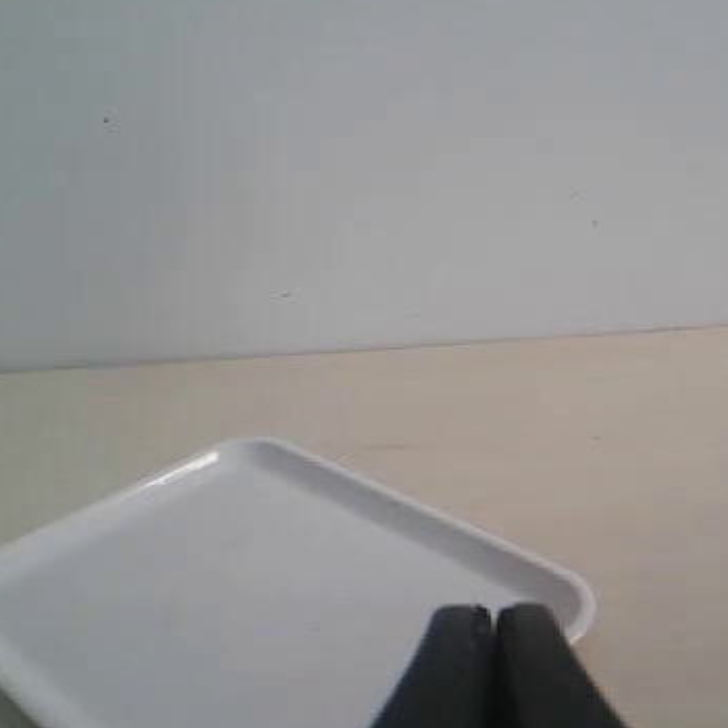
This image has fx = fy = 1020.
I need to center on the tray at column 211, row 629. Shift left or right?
Left, as far as I can tell.
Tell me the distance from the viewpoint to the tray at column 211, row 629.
Roughly 45.1 cm.
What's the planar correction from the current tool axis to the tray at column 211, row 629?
It's 11.8 cm to the left and 17.9 cm down.
